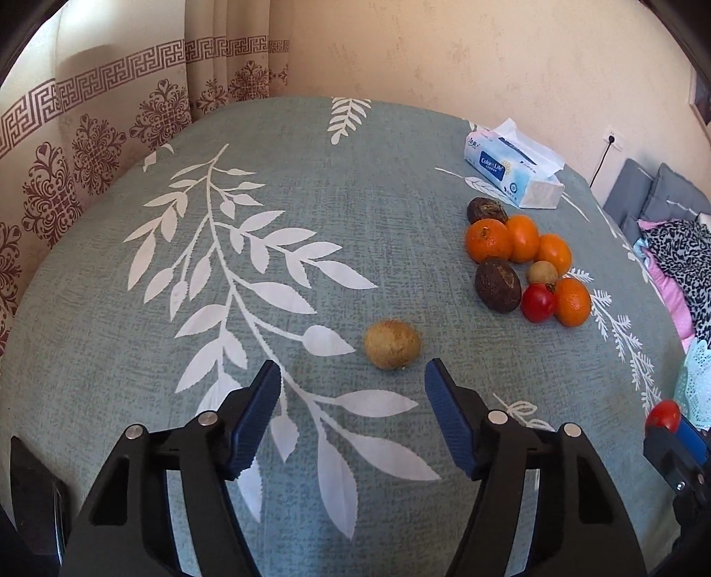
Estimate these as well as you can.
Estimate how far from the lens pixel 529,260 is. A rough figure will do. Roughly 20 cm.
Depth to pixel 373,306, please. A rough figure will do. Roughly 17 cm.
Please report the distance between the lens and pixel 343,329. A rough figure will do. Roughly 16 cm.
How much distance lies between pixel 370,257 and pixel 477,78, point to point? A rough figure will do. Roughly 107 cm.
distance pixel 343,329 and pixel 373,306
A rough figure will do. Roughly 3 cm.
quick check: pixel 370,257 or pixel 578,262 closer to cam? Pixel 370,257.
Quick one: depth of pixel 474,326? A rough figure will do. Roughly 17 cm.
